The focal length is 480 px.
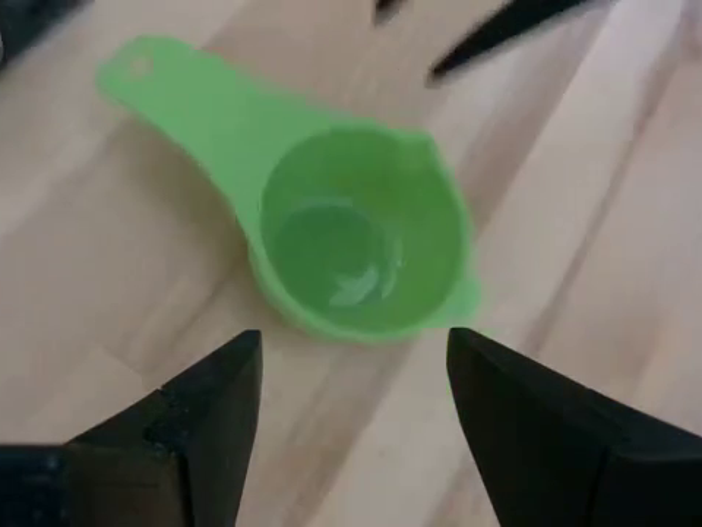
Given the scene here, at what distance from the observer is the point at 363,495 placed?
165 mm

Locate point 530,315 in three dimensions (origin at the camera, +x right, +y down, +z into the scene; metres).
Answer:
(0.075, 0.022, 0.206)

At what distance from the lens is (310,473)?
0.16 m

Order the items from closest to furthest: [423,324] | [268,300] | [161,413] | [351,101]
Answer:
[161,413] < [423,324] < [268,300] < [351,101]

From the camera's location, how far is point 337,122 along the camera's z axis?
154 millimetres

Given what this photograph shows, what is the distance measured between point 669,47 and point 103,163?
0.30 m

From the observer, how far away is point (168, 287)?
162 mm

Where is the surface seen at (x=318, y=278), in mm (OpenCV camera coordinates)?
(-13, 6, 177)

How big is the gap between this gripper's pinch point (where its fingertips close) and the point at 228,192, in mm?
60

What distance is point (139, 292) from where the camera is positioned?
0.16 meters

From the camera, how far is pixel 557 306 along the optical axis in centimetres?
21.1

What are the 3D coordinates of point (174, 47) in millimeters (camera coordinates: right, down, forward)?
(-59, -72, 152)

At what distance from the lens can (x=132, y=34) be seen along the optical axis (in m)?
0.18

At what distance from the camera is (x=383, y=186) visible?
178mm

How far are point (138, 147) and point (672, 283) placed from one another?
0.802 ft

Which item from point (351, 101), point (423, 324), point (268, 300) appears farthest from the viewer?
point (351, 101)

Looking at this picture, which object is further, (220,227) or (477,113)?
(477,113)

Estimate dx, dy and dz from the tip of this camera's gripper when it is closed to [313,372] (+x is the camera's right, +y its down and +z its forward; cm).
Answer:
(-1.4, 2.0, 6.1)

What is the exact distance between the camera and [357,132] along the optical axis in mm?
158

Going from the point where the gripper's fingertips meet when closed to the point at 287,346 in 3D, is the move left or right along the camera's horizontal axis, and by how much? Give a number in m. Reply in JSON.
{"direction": "left", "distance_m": 0.023}

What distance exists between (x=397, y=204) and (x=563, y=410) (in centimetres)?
11.9

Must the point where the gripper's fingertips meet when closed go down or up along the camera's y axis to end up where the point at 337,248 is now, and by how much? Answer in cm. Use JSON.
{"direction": "up", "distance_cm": 2.5}

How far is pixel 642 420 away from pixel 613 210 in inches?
7.62

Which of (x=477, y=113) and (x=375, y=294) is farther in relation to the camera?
(x=477, y=113)

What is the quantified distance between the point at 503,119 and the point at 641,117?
8.3 cm

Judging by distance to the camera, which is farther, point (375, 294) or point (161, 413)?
point (375, 294)

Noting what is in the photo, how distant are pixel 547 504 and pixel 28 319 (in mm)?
154
